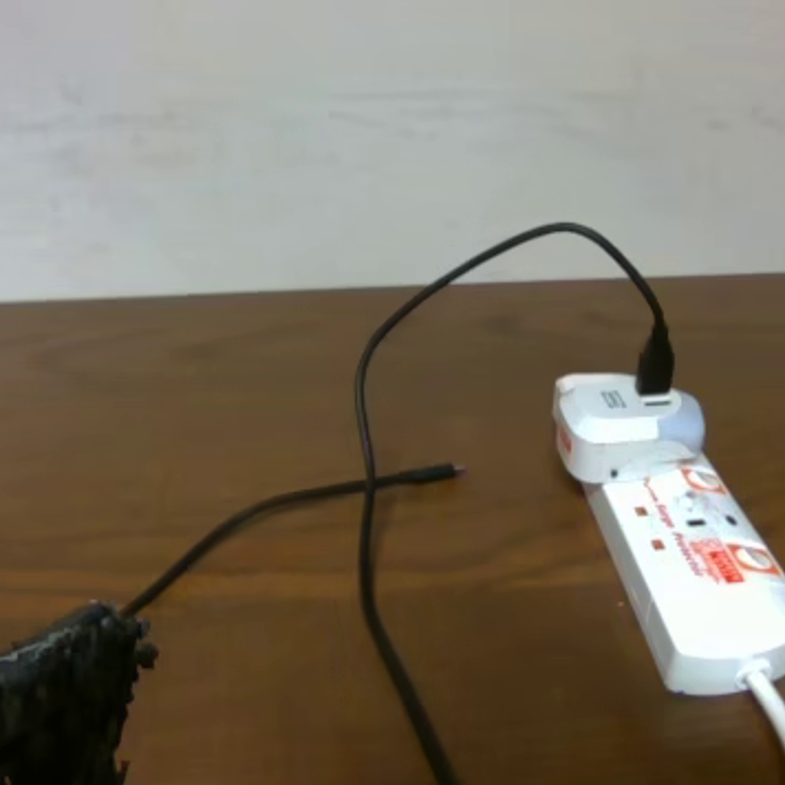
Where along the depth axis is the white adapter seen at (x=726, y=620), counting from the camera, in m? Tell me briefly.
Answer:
From the lens, the white adapter seen at (x=726, y=620) is about 0.276 metres away.
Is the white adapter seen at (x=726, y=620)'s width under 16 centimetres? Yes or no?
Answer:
Yes.
